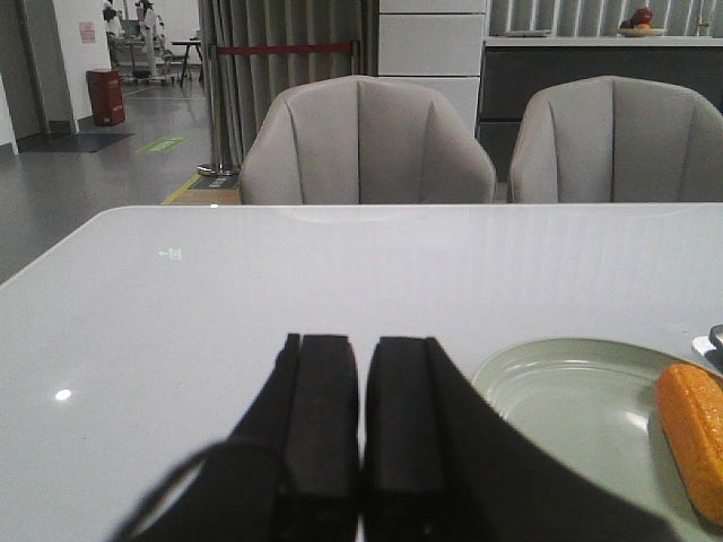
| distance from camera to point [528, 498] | 2.6 inches. |
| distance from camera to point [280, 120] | 41.6 inches. |
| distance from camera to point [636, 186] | 44.8 inches. |
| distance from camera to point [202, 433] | 15.2 inches. |
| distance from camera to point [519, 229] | 30.1 inches. |
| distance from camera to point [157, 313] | 21.5 inches. |
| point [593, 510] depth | 2.5 inches. |
